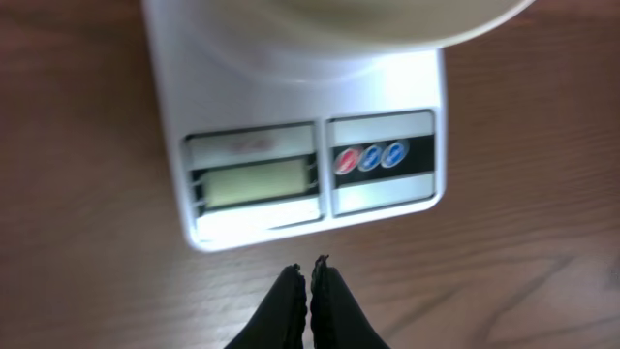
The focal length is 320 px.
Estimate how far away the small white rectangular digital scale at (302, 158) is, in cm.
17.5
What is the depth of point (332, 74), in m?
0.16
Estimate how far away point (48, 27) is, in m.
0.15
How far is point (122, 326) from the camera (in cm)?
16.8
